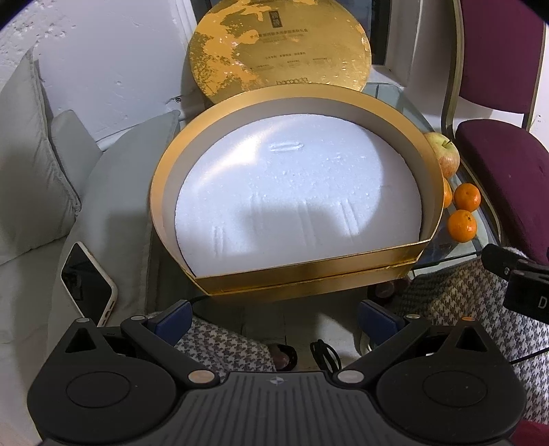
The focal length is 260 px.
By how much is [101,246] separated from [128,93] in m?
0.39

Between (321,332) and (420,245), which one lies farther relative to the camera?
(321,332)

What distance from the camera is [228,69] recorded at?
39.2cm

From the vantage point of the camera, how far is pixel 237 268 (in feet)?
0.97

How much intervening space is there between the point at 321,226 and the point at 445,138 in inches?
9.78

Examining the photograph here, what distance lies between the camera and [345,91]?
0.35 m

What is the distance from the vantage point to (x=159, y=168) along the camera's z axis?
303mm

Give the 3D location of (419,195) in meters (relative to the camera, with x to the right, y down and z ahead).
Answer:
(0.198, -0.065, 0.314)

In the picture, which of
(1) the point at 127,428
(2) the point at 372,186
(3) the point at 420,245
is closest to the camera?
(1) the point at 127,428

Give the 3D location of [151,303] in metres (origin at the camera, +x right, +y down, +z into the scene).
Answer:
(-0.178, 0.087, 0.321)

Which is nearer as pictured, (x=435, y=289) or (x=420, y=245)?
(x=420, y=245)

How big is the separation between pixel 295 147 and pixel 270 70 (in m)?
0.18

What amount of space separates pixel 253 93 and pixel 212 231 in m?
0.24

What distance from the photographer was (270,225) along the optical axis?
31.8 centimetres

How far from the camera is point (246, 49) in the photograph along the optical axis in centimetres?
38.2

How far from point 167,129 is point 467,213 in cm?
54.4

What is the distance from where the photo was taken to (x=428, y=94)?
50.2 cm

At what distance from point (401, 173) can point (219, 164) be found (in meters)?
0.28

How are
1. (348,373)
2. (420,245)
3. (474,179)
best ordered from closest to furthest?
(348,373) → (420,245) → (474,179)

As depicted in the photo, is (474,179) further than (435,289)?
Yes

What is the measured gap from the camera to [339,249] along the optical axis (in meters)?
0.29

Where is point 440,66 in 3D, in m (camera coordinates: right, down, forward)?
(0.399, -0.429, 0.416)

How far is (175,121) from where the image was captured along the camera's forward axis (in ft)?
1.51
